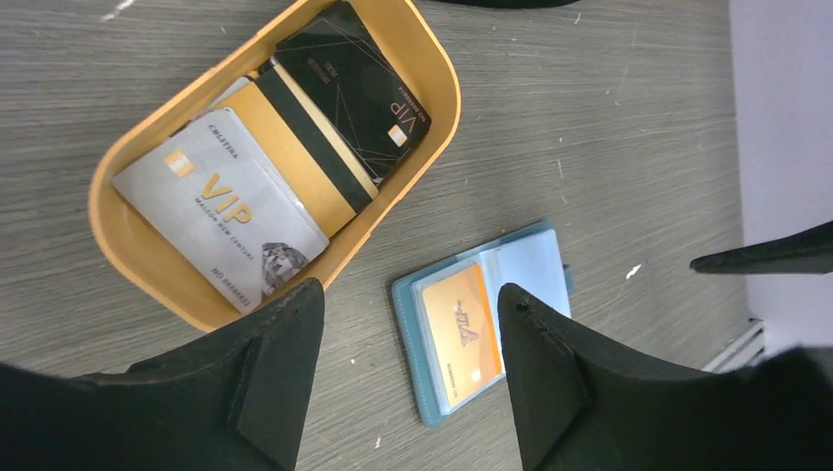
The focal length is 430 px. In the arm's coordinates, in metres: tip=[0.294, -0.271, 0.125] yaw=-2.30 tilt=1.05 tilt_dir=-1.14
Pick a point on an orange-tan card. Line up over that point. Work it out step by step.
Orange-tan card: at (455, 299)
Spot straight below the gripper: (332, 280)
Error right in the image: about 0.101 m
Error up in the image: about -0.017 m
Image right, in the arm's axes = (cos(yaw), sin(yaw)) = (cos(-2.30), sin(-2.30)) = (-0.666, -0.746)
Image up, in the arm's axes = (-sin(yaw), cos(yaw)) = (0.746, -0.666)
Move = error right * image right + error up * image up = 0.101 * (-0.666, -0.746) + (-0.017) * (0.746, -0.666) = (-0.080, -0.064) m
New position = tip + move = (0.294, -0.271) + (-0.080, -0.064) = (0.214, -0.335) m
Length of the move = sqrt((-0.080)^2 + (-0.064)^2) = 0.102 m
Already lined up (within 0.02 m)? 0.102 >= 0.02, so no
